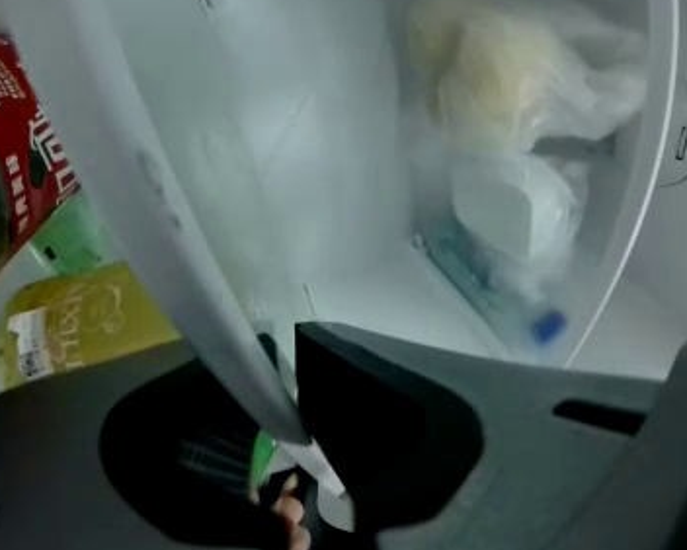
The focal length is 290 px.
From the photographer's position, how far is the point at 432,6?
0.199 meters

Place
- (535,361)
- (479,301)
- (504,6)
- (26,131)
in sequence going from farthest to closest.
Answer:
(479,301)
(535,361)
(504,6)
(26,131)

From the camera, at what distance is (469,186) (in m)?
0.293

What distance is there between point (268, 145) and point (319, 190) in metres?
0.092

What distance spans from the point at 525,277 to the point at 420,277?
165 mm

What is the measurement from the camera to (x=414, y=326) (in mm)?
388

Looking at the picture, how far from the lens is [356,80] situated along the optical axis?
292 mm

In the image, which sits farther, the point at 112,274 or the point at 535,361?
the point at 535,361

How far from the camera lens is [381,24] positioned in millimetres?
257

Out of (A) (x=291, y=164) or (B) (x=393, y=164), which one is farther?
(B) (x=393, y=164)

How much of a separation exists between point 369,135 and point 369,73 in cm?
7.8

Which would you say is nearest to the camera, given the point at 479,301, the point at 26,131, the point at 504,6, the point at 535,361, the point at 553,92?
the point at 26,131

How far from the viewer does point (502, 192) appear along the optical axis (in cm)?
25.0

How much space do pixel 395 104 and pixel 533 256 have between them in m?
0.234

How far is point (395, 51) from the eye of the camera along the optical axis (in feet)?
0.920

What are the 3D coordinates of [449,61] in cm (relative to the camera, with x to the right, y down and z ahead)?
(10.8, -18.7, 22.2)

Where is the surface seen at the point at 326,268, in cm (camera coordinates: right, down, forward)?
(-2.5, -1.0, 45.9)

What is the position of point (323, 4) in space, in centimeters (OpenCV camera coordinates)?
(-0.9, -27.5, 22.2)

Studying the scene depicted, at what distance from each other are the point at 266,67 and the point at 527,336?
406mm

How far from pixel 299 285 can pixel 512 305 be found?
0.940 feet

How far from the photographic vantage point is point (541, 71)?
0.179 m

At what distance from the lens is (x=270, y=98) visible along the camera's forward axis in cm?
27.0

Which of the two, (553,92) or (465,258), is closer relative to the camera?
(553,92)
